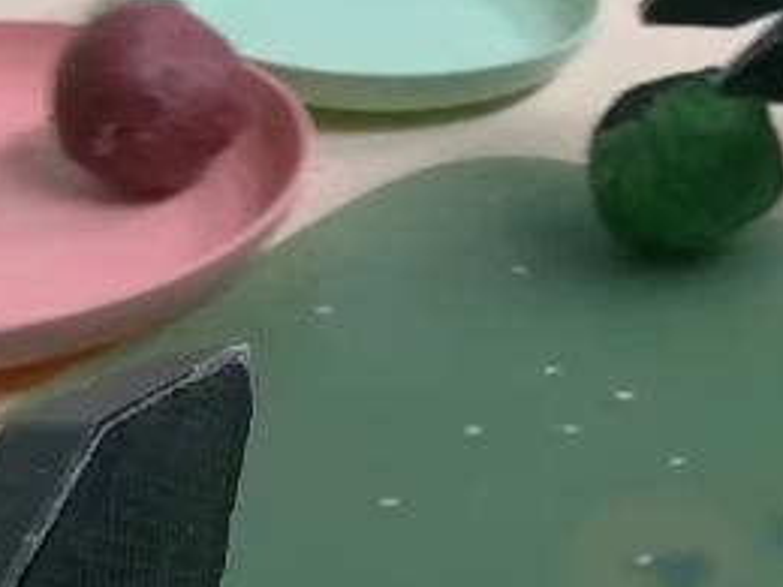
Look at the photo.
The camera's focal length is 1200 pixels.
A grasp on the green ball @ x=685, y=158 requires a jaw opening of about 5.4 cm.
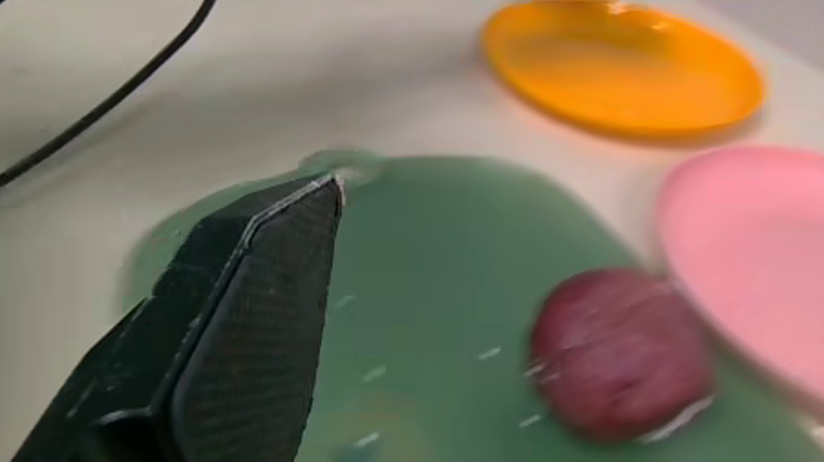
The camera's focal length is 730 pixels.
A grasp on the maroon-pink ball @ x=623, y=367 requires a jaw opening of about 5.9 cm.
